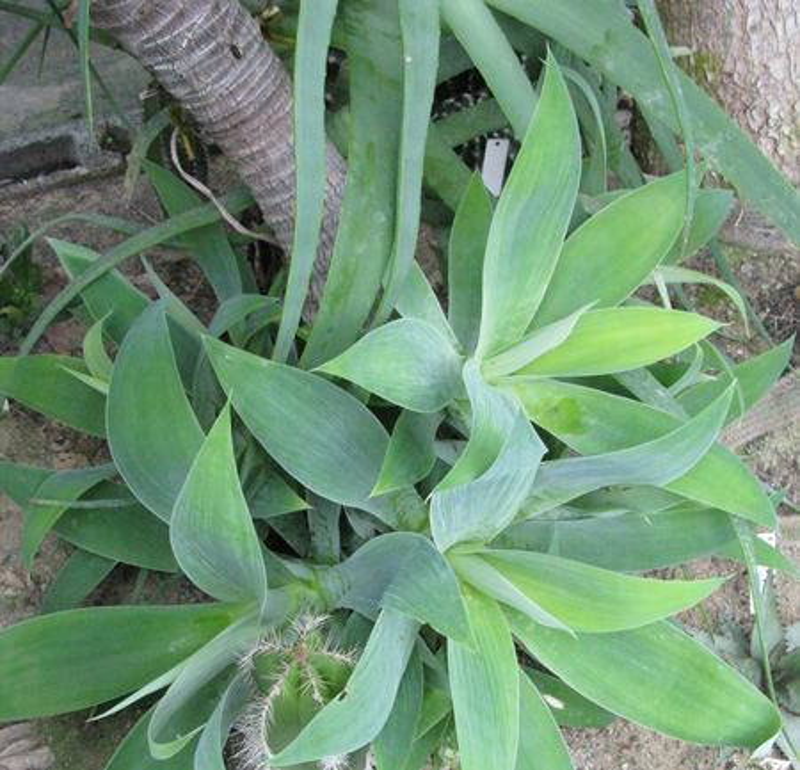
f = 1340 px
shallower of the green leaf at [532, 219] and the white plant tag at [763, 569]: The green leaf
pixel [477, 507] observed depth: 110 centimeters
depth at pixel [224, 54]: 117 centimeters
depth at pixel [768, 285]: 161 centimeters
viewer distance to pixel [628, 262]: 121 centimeters
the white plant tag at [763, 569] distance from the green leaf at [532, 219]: 62 centimeters
